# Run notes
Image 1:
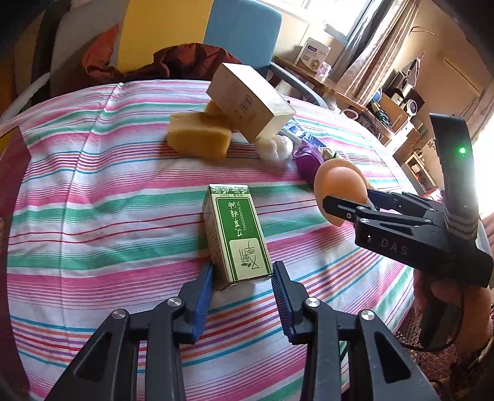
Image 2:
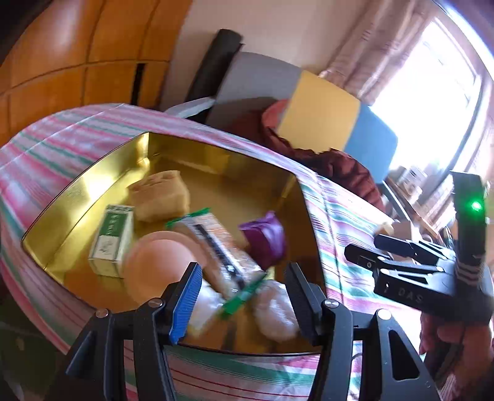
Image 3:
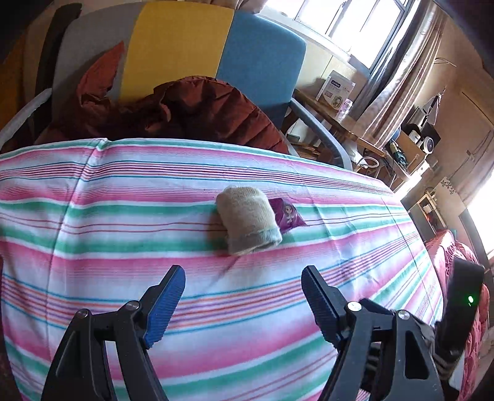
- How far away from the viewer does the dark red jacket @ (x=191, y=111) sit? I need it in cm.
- about 39.1 centimetres
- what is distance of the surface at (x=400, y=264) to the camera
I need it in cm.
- about 30.3 centimetres
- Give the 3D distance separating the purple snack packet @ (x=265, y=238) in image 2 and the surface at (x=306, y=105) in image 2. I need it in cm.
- about 93.4 centimetres
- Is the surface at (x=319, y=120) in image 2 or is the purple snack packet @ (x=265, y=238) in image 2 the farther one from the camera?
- the surface at (x=319, y=120) in image 2
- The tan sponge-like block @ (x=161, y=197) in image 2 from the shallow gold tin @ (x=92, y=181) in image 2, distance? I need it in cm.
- about 10.1 centimetres
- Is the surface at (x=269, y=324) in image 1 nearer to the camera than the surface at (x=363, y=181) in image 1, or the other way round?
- the surface at (x=269, y=324) in image 1
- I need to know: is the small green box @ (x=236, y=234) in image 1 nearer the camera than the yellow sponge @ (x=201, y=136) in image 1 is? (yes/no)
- yes
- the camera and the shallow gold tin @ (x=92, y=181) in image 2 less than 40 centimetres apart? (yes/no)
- yes
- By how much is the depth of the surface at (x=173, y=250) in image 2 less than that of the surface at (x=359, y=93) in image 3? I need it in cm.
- 93.9 centimetres
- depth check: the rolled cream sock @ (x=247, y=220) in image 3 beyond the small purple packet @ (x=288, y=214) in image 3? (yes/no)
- no
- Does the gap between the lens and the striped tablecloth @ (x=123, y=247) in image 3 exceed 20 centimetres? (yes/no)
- no
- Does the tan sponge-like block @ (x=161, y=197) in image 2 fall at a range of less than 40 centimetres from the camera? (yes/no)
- yes
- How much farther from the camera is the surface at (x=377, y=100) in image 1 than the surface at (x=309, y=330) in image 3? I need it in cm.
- 119.3 centimetres
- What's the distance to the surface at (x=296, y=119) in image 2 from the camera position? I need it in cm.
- about 87.6 centimetres
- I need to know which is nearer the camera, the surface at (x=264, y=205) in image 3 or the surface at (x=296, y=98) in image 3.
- the surface at (x=264, y=205) in image 3
